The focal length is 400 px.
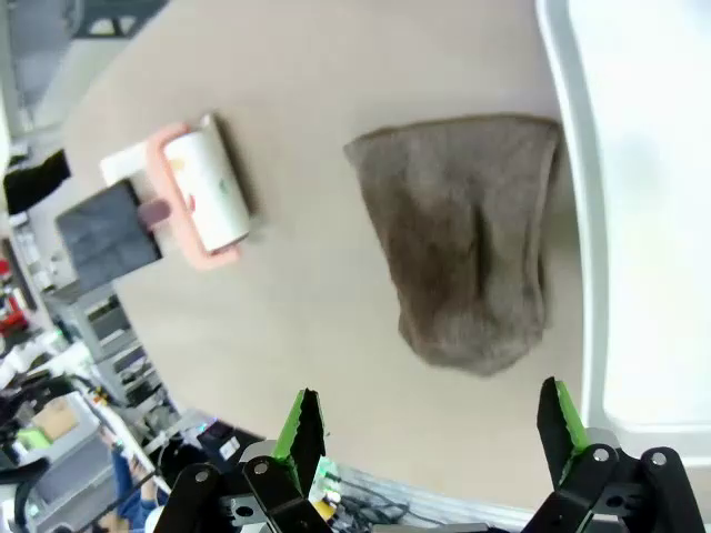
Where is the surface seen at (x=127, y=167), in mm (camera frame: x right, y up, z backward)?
(-204, 103, -324)

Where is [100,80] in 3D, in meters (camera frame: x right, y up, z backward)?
(-0.345, 0.275, -0.439)

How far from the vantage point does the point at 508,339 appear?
271 mm

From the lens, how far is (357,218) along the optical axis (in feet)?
1.029

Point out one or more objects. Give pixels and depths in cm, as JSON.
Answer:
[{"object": "cloth", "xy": [467, 233], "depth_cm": 25.3}]

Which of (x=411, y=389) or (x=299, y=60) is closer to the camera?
(x=299, y=60)

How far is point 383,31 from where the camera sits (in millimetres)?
232

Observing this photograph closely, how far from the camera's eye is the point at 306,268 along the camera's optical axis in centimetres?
37.1

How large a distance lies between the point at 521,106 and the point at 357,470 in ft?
1.499

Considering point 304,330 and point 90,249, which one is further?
point 304,330

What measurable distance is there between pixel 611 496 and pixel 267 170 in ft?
1.109

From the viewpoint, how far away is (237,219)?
345mm

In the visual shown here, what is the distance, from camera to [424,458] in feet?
1.312

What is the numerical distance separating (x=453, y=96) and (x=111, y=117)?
1.524 ft

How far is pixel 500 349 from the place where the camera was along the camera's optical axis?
28.0 cm

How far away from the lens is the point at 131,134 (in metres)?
0.445

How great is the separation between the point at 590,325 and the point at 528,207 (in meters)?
0.082

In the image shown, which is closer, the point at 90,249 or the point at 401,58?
the point at 401,58
